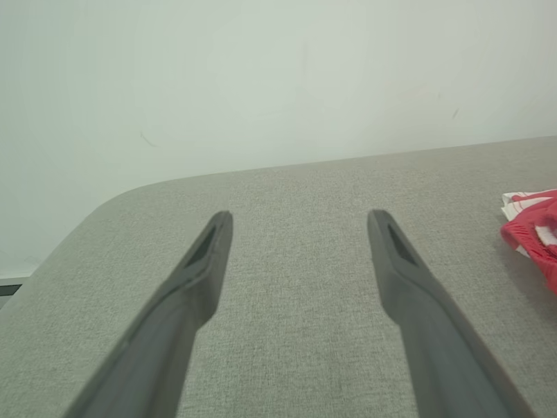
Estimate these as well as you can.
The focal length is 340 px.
Question: How far from the spot at pixel (x=39, y=367) is the spot at pixel (x=494, y=62) in cm?
Answer: 74.7 centimeters

Question: What's the z-distance of the spot at pixel (x=512, y=155) from the camera in cm?
Answer: 41.5 centimeters

Question: Please report the distance between the lens and the spot at pixel (x=63, y=382). Give it in cm.
Answer: 24.3 centimeters

Question: Guess how far the spot at pixel (x=39, y=367) is from the lens. Give it in cm.
Answer: 25.9 centimeters

